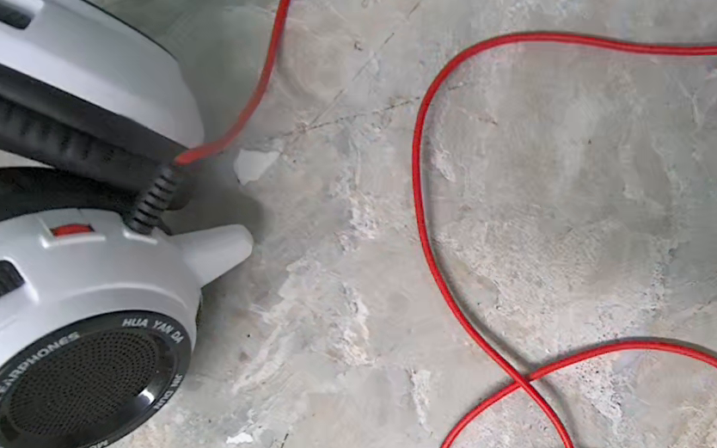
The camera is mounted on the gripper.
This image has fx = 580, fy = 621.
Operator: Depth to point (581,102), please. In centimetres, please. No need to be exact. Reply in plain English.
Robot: About 24 centimeters.
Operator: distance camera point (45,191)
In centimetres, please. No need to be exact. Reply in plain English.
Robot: Point (45,191) sits about 23 centimeters away.
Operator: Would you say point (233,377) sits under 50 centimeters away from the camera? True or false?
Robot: True.
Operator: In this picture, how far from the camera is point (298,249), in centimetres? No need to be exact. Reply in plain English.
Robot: Its depth is about 27 centimeters.
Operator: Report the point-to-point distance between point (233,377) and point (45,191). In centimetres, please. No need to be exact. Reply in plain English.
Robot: Best guess: 9 centimeters.
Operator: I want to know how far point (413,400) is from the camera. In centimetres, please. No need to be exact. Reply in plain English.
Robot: The depth is 24 centimeters.
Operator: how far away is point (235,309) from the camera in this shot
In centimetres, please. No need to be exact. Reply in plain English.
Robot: Depth: 28 centimeters.
